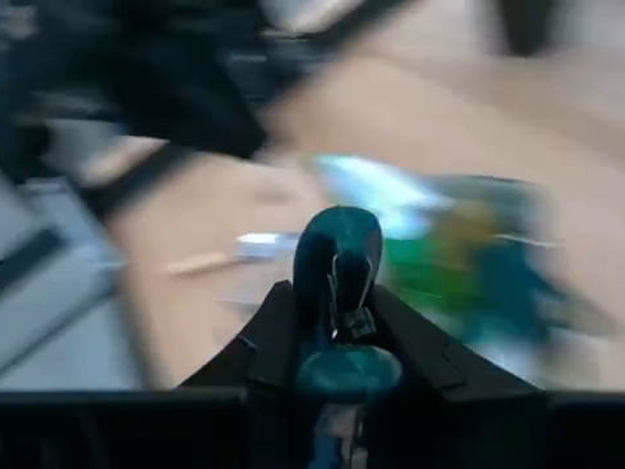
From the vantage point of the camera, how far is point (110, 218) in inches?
25.48

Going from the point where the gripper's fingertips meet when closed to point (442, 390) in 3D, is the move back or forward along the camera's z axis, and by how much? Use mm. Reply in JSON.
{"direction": "back", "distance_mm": 49}

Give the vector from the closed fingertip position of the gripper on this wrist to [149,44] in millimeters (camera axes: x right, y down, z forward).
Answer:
(-79, -103, 76)

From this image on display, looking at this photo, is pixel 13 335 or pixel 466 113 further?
pixel 13 335

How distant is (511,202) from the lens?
240 mm

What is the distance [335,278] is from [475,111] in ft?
1.575

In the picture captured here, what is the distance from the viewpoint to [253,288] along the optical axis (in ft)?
1.530

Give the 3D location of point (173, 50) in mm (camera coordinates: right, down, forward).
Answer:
(-63, -84, 188)

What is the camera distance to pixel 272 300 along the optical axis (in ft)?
0.305

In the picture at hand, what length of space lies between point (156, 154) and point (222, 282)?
0.311m

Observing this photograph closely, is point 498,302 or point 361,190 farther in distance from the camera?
point 361,190

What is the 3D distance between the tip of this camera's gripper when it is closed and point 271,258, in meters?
0.374

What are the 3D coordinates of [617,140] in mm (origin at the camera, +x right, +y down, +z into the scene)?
(292, -90, 413)

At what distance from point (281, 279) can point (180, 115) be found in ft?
0.922

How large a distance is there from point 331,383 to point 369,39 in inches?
27.63

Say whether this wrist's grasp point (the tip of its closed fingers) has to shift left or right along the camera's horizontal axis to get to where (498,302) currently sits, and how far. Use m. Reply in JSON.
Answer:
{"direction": "right", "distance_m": 0.097}

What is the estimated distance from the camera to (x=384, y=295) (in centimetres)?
9.7

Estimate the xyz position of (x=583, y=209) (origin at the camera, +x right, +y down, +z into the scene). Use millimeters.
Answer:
(241, -23, 384)

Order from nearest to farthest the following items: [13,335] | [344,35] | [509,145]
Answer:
[509,145]
[13,335]
[344,35]

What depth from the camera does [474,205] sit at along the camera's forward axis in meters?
0.244

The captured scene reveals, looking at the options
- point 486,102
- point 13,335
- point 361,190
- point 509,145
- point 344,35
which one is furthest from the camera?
point 344,35

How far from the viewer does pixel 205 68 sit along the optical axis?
0.203 metres

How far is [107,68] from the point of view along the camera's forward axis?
183mm

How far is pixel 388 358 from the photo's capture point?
69 millimetres

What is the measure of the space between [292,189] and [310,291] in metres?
0.456

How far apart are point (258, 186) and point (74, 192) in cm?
26.7

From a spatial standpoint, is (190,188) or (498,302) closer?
(498,302)
